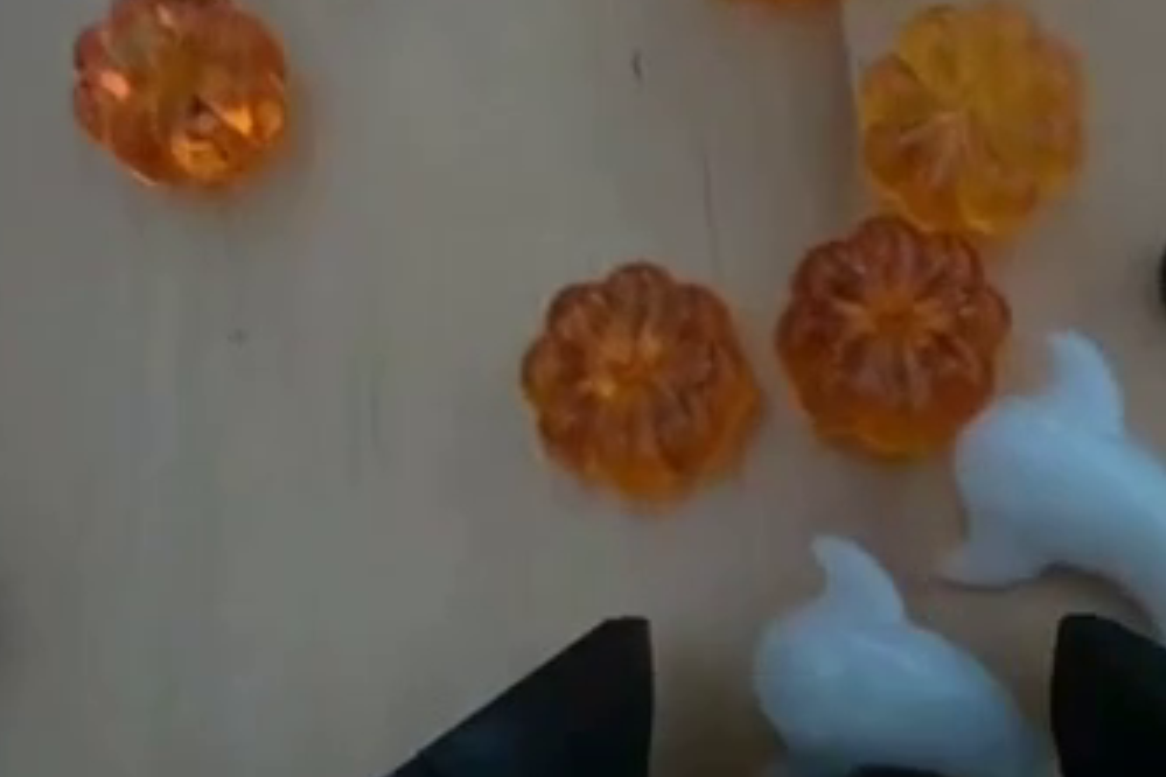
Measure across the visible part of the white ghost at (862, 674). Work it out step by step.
True size ≈ 2.5 cm
Endpoints: (754, 654), (1016, 704)
Apparent size = √((1016 - 754)² + (704 - 654)²) = 267 px
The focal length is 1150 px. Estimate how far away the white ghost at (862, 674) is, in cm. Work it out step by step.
Distance = focal length · true size / apparent size = 1150 · 2.5 / 267 = 10.8 cm
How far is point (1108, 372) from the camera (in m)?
0.11
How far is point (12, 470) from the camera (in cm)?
12.6
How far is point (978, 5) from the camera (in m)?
0.12
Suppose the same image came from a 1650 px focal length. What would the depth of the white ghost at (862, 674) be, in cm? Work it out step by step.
Distance = focal length · true size / apparent size = 1650 · 2.5 / 267 = 15.4 cm
